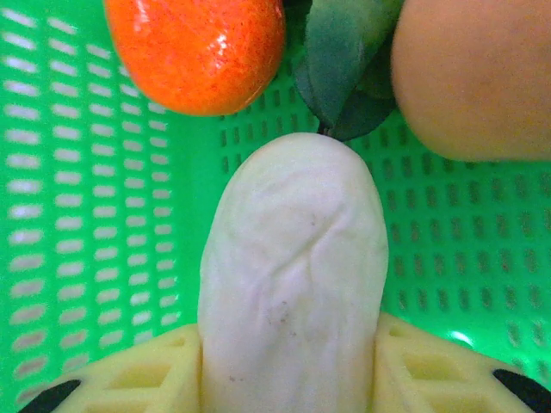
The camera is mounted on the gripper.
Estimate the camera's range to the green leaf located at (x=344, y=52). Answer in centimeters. 7.9 centimeters
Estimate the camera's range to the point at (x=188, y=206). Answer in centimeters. 14.6 centimeters
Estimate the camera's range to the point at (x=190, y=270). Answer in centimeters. 14.5 centimeters
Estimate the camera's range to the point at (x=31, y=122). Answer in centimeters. 10.1 centimeters
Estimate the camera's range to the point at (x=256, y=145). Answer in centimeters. 14.0 centimeters
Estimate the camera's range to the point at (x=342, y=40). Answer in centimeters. 7.7 centimeters
